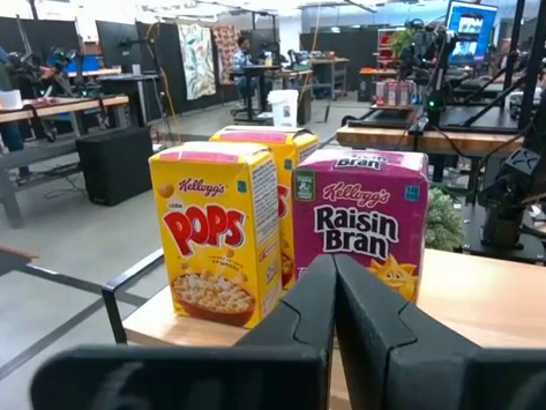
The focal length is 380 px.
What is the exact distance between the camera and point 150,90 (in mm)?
4078

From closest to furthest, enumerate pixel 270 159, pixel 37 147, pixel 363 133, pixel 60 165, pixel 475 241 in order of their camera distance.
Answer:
1. pixel 270 159
2. pixel 475 241
3. pixel 363 133
4. pixel 37 147
5. pixel 60 165

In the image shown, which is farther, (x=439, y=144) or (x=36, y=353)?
(x=36, y=353)

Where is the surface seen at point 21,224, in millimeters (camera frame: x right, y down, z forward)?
(-1895, 149, 2962)

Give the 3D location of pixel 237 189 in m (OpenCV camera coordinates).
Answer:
(-0.021, -0.009, 0.231)

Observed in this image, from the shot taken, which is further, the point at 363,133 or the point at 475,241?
the point at 363,133

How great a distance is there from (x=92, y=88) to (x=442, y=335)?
13.670ft

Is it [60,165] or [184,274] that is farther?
[60,165]

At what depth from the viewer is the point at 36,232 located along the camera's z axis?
281.6cm

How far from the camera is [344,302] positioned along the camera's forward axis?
0.272 feet

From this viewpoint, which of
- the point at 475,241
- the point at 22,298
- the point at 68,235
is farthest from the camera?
the point at 68,235

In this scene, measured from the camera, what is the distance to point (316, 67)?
16.740 ft

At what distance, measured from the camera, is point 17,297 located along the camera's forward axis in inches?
81.67

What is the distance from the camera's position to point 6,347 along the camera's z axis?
1716 millimetres

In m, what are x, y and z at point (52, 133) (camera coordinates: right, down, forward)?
(-2.105, -0.686, 3.741)

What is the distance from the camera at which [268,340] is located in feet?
0.194

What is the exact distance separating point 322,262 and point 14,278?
104.56 inches

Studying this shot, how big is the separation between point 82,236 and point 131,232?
331mm

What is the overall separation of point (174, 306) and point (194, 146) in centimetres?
12.1

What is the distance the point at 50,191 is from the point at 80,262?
1670mm

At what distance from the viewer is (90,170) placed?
3303mm

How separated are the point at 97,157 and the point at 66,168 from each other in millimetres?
682

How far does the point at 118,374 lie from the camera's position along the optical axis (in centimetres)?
3.6
